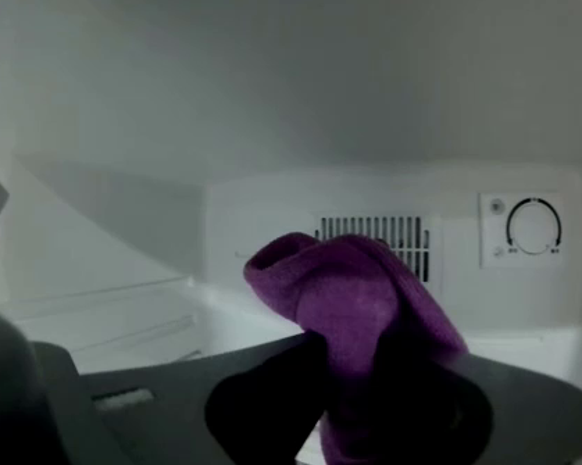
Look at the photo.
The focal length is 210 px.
I want the one farther from the camera, the purple cloth located at <350, 297> or the vent grille located at <374, 229>.
Answer:
Farther: the vent grille
Checking: how far is the surface at <215, 238> from my camera right now?
Answer:
Approximately 20.3 centimetres.
Depth estimate for the surface at <413, 142>, please.
Answer:
9.6 centimetres.
Next, the distance between the thermostat dial located at <534, 226> and the purple cloth located at <350, 297>.
Answer:
It comes to 12.8 centimetres.
depth of the thermostat dial located at <534, 226>
Answer:
The camera is 7.5 centimetres from the thermostat dial located at <534, 226>.
Give the 3D distance separating the surface at <441, 286> and the vent grille located at <374, 229>.
Answer:
That's roughly 5.9 centimetres.
What's the range from the camera to the surface at <384, 174>?
Answer:
Its depth is about 12.7 centimetres.
